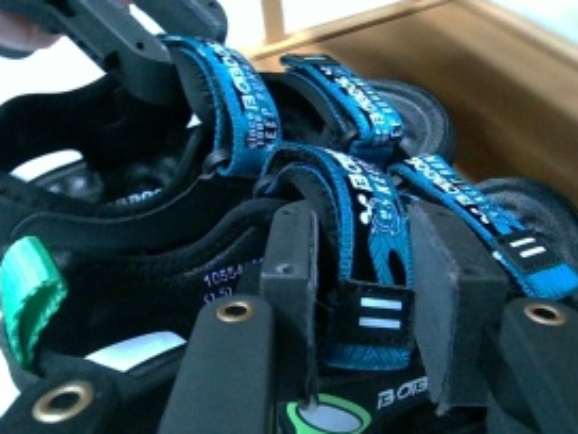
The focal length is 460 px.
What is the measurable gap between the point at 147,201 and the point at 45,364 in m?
0.051

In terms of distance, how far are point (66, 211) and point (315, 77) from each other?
0.287ft

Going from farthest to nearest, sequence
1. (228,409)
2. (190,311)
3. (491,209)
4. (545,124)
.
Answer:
(545,124)
(190,311)
(491,209)
(228,409)

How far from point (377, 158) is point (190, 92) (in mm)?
61

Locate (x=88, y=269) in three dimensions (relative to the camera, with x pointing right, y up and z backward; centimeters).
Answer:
(-5.5, -1.4, -13.1)

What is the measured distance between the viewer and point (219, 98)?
135 millimetres

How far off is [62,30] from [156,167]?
0.055m

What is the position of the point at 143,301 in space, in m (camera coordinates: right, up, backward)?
(-0.040, -0.023, -0.131)

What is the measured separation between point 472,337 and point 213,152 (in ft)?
0.294

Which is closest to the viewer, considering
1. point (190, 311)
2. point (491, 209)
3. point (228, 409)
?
point (228, 409)

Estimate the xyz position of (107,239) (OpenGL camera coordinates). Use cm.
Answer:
(-5.0, -0.6, -13.2)

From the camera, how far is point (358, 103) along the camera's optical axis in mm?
148

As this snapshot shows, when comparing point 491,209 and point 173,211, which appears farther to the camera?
point 173,211

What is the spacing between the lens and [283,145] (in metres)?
0.131

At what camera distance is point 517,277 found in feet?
0.302

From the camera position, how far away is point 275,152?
5.22 inches

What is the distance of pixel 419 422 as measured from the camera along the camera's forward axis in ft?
0.413

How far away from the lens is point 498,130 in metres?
0.267

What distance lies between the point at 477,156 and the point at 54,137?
0.685ft

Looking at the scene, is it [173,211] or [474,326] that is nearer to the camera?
[474,326]

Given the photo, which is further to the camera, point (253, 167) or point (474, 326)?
point (253, 167)

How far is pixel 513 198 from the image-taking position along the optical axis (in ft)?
0.532

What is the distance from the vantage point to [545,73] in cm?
30.1
